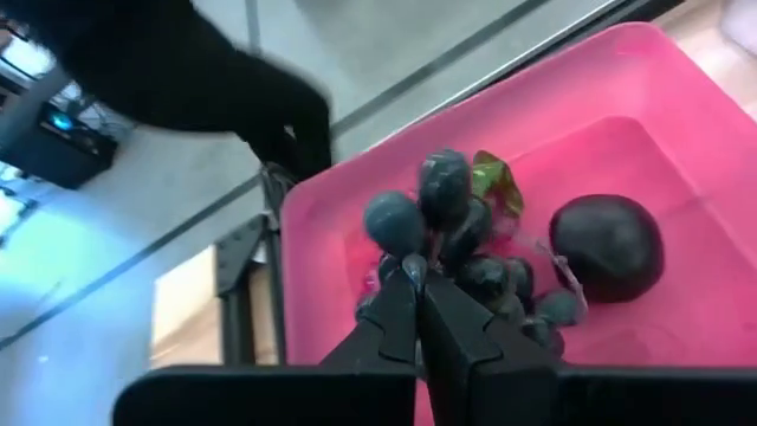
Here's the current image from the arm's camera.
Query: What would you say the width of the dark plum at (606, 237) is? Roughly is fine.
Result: 5 cm
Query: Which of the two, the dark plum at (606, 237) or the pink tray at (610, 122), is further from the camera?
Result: the pink tray
